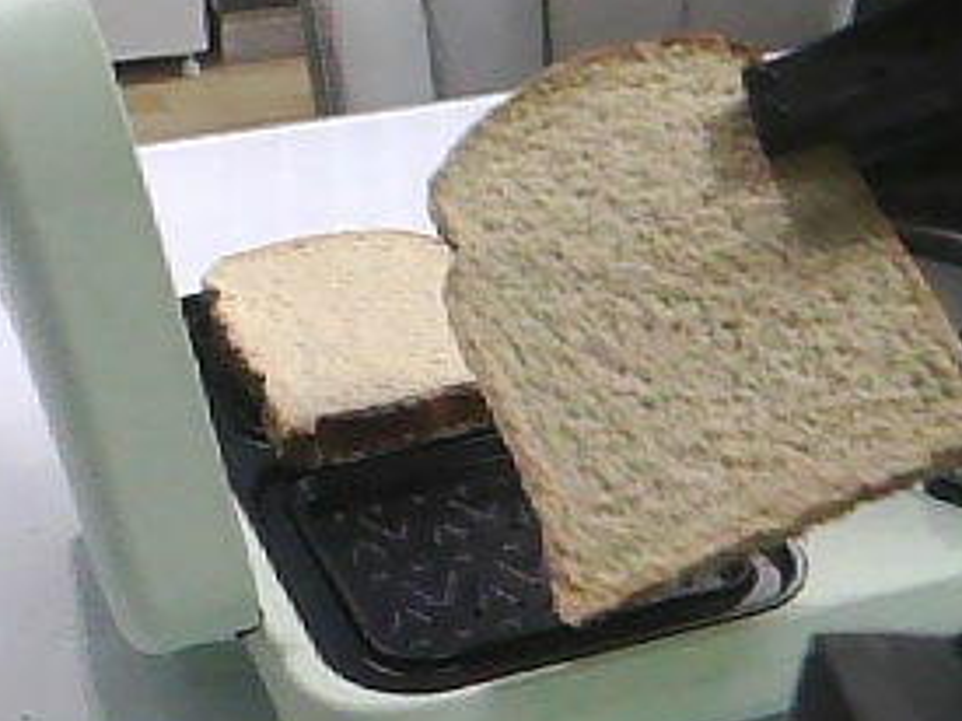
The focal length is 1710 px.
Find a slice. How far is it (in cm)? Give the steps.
Pixel: (708, 341)
Edges: (480, 384), (879, 214)
Size in pixels = sqrt((879 - 480)^2 + (384 - 214)^2) = 434 px
Physical size ≈ 10.1 cm
Distance = focal length * physical size / size in pixels = 1710 * 10.1 / 434 = 39.8 cm
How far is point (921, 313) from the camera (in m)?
0.39
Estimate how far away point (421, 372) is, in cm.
52.9
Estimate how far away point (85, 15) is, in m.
0.33
